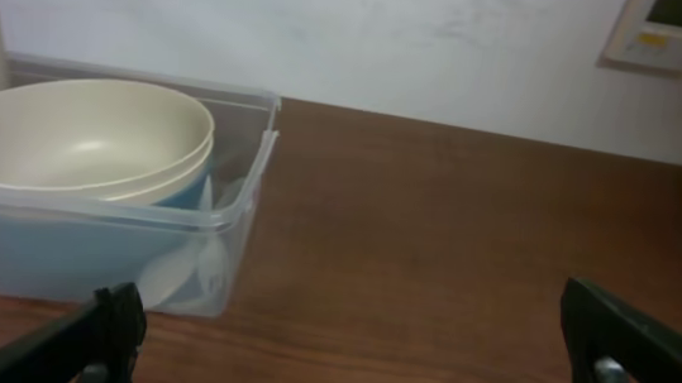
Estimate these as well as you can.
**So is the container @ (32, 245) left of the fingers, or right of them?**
left

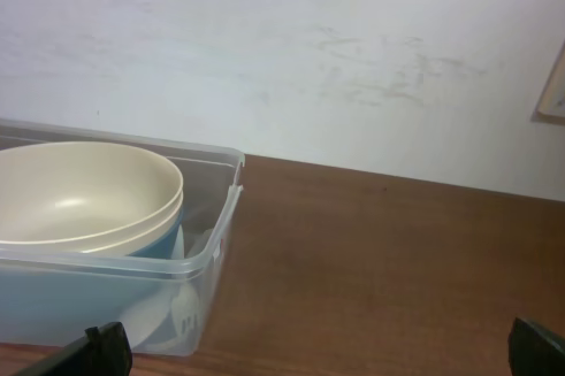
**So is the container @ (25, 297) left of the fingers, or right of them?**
left

